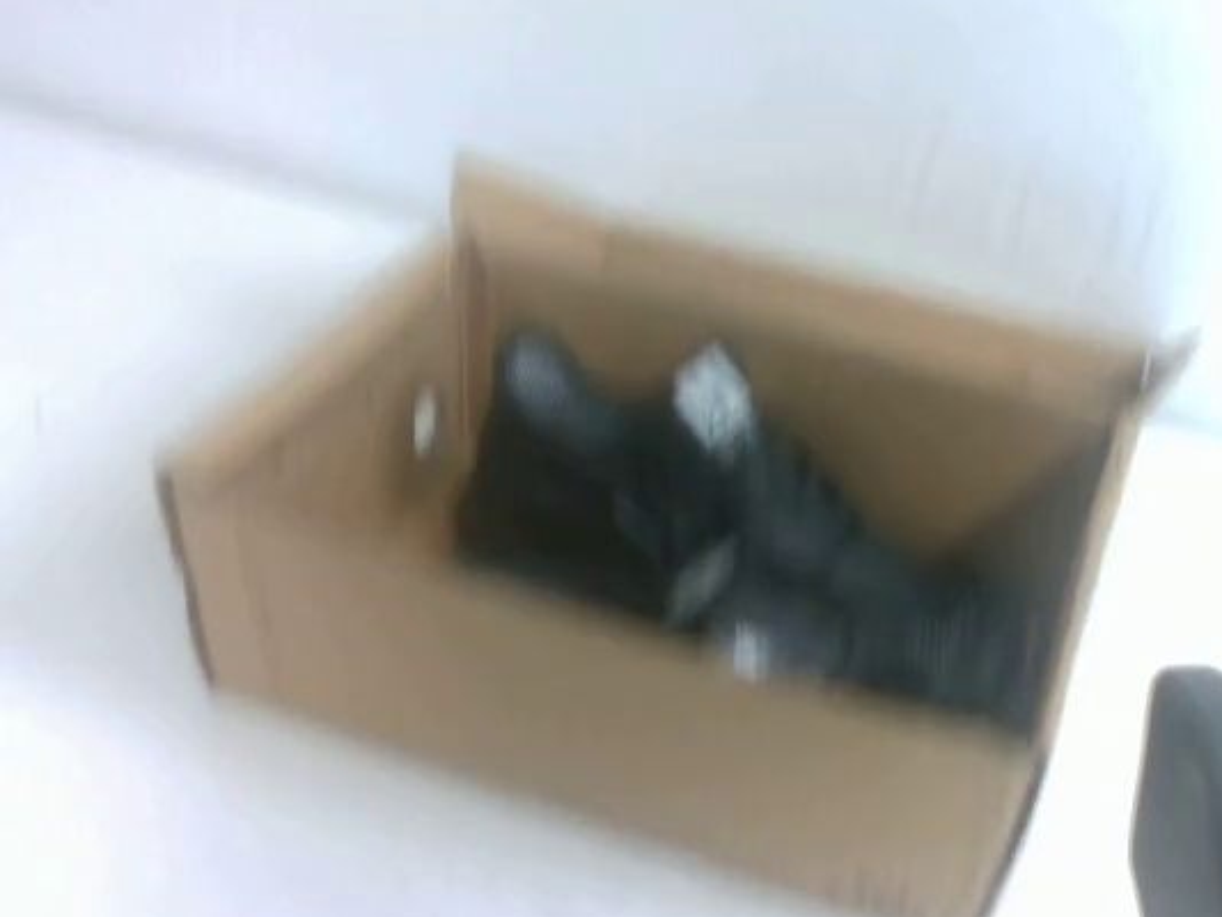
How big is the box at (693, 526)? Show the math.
Real span ≈ 31.7 cm
Endpoints: (270, 387), (1071, 652)
Span in the image = √((1071 − 270)² + (652 − 387)²) = 844 px
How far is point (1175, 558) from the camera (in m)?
0.713
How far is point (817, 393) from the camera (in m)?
0.624
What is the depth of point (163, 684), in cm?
57.1
